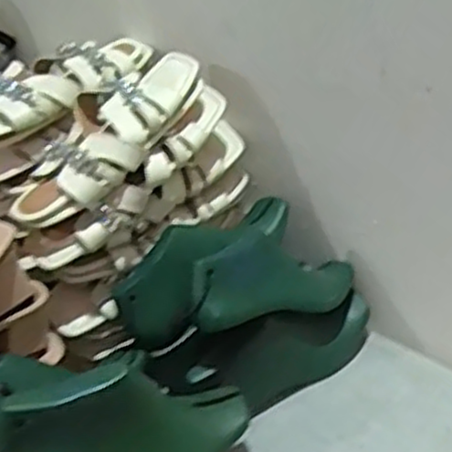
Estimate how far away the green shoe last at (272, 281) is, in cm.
78.5
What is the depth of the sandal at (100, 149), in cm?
74.7
